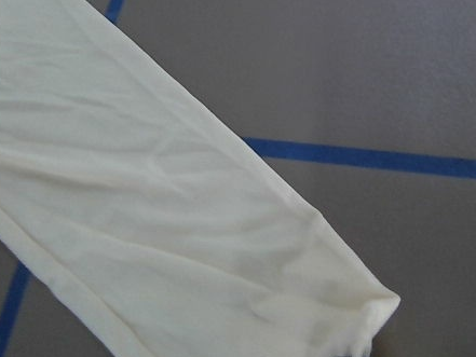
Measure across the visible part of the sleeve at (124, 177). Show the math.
Actual size ≈ 12.6 cm
Edge pixels: (34, 274), (197, 100)
Size in the image = √((197 − 34)² + (274 − 100)²) = 238 px
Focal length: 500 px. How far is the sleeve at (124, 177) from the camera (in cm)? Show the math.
Depth = focal length × actual size / size in the image = 500 × 12.6 / 238 = 26.5 cm
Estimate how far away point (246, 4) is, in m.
0.313
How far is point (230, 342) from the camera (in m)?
0.237
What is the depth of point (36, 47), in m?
0.324
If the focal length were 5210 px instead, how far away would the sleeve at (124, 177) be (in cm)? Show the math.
Depth = focal length × actual size / size in the image = 5210 × 12.6 / 238 = 275.8 cm
